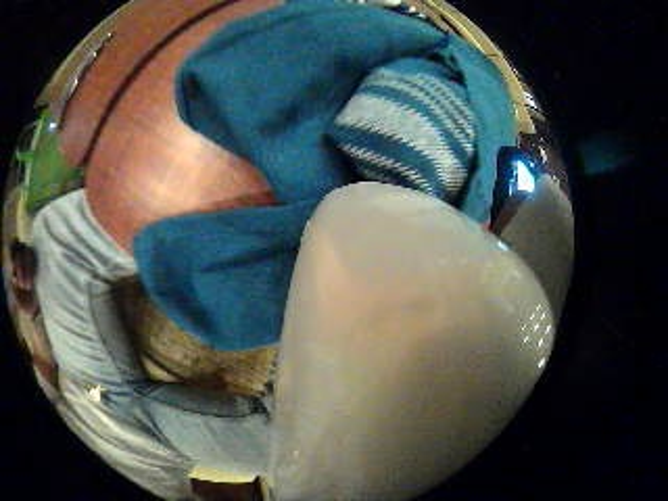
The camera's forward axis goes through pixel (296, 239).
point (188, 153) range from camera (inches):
3.4
